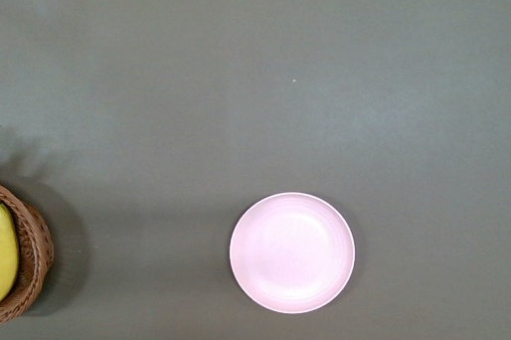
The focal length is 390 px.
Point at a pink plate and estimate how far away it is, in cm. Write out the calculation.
Pixel: (292, 253)
Opposite edges: (248, 209), (336, 296)
Size in the image = √((336 - 248)² + (296 - 209)²) = 124 px
Real size ≈ 19.8 cm
Depth = focal length · real size / size in the image = 390 · 19.8 / 124 = 62.3 cm
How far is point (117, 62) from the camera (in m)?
0.591
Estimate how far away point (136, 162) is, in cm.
61.9
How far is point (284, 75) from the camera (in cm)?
57.7
